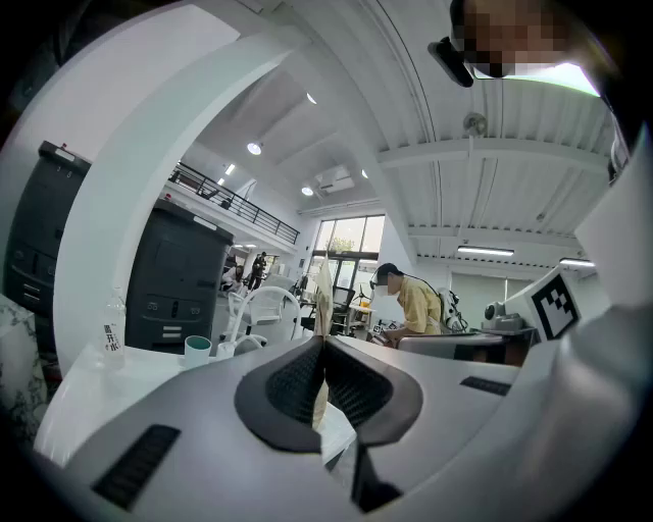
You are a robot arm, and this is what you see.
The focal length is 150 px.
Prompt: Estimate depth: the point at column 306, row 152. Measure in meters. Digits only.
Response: 4.79

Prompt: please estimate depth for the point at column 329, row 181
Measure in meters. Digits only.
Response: 5.57

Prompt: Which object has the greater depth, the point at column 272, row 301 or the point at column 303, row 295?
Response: point at column 303, row 295

